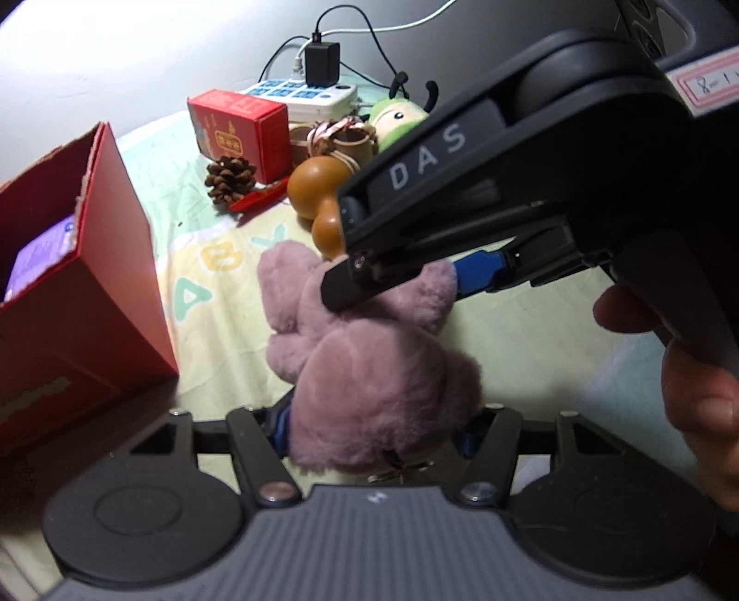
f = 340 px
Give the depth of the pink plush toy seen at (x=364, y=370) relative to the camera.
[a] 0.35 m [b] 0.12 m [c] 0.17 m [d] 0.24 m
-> b
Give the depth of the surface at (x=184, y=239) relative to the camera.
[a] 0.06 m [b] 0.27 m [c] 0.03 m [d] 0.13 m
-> b
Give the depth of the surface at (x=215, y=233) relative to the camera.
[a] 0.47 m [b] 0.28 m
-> b
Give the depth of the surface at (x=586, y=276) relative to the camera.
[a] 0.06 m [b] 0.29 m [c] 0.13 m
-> b
